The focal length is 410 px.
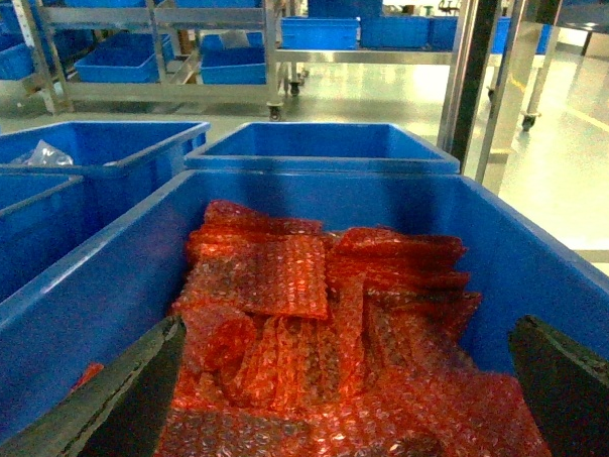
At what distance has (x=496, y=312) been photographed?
0.35 metres

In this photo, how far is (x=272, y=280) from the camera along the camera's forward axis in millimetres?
384

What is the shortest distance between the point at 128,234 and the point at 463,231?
33.7cm

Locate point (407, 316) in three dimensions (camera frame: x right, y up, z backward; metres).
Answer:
(0.100, -0.086, -0.392)

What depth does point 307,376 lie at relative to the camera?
289mm

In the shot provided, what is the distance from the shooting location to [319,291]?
1.209 feet

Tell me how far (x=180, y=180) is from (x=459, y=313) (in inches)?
12.93

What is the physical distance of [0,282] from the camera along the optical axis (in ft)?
1.20

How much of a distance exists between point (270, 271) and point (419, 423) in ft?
0.69

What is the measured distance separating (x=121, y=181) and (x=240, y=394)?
15.05 inches

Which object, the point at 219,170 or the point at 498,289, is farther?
the point at 219,170

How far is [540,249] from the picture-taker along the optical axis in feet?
0.97

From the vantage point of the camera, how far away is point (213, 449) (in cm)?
21.2

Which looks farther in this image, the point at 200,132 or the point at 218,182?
the point at 200,132

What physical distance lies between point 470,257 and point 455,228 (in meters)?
0.06

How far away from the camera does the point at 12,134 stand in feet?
2.58

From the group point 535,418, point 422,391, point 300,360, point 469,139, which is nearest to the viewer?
point 535,418

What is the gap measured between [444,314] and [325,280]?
0.401 feet

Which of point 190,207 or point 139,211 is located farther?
point 190,207

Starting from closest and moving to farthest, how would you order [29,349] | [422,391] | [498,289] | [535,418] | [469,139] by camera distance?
1. [535,418]
2. [29,349]
3. [422,391]
4. [498,289]
5. [469,139]

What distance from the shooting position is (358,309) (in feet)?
1.15

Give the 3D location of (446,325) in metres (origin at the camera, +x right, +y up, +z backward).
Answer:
(0.138, -0.095, -0.392)

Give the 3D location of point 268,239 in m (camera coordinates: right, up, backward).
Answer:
(-0.041, -0.013, -0.457)
